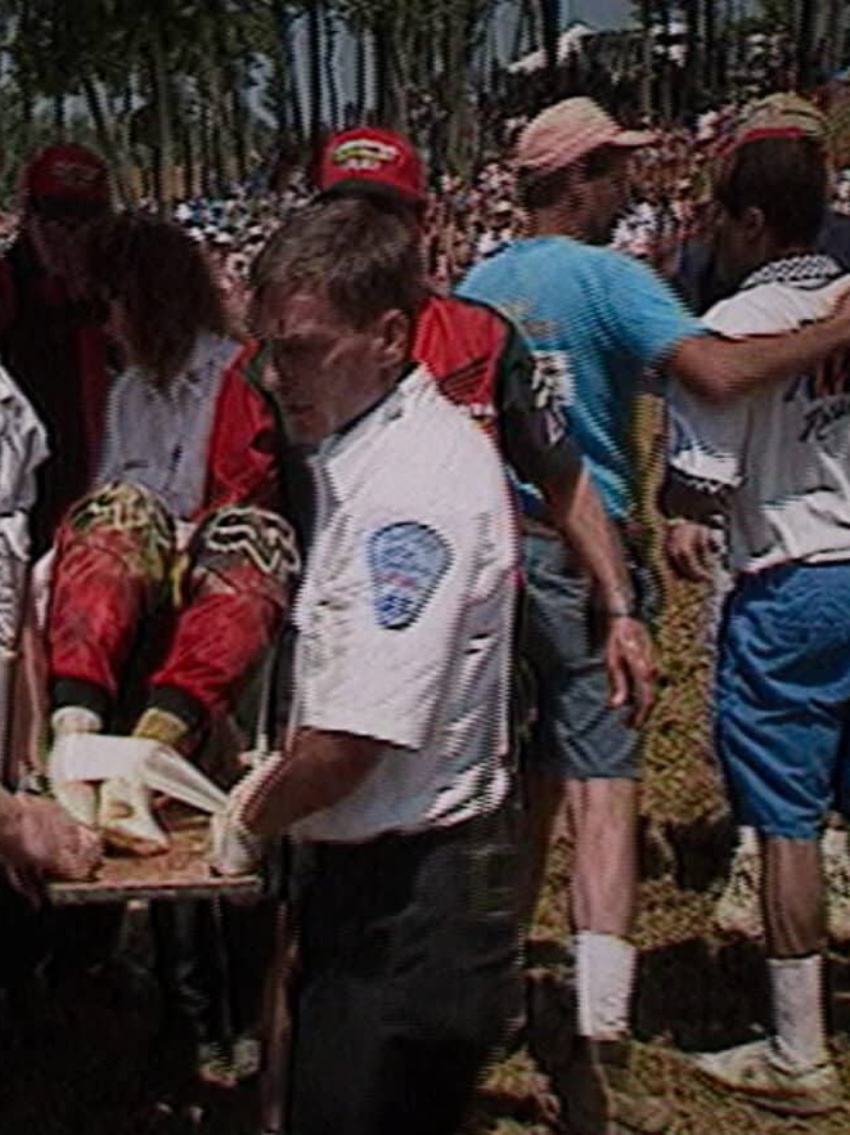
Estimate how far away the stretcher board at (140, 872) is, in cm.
272.1
